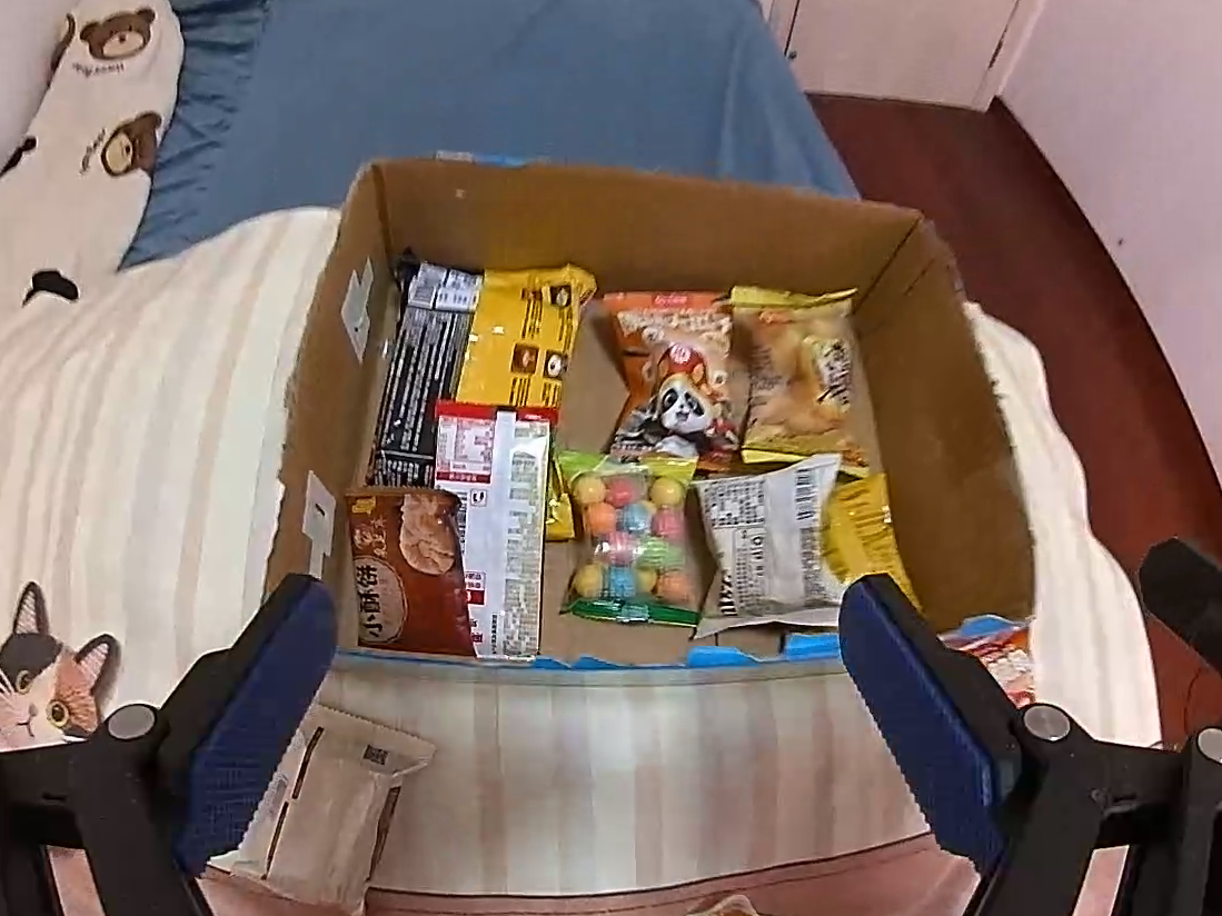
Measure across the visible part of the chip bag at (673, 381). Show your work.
True size ≈ 6.1 cm
Edges: (626, 384), (730, 378)
Apparent size = √((730 - 626)² + (384 - 378)²) = 104 px
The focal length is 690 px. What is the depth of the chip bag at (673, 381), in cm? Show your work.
Distance from the camera = focal length × true size / apparent size = 690 × 6.1 / 104 = 40.5 cm
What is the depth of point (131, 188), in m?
0.926
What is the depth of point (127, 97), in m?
0.973
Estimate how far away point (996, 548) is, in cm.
28.9
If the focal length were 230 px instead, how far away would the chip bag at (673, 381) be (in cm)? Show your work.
Distance from the camera = focal length × true size / apparent size = 230 × 6.1 / 104 = 13.5 cm
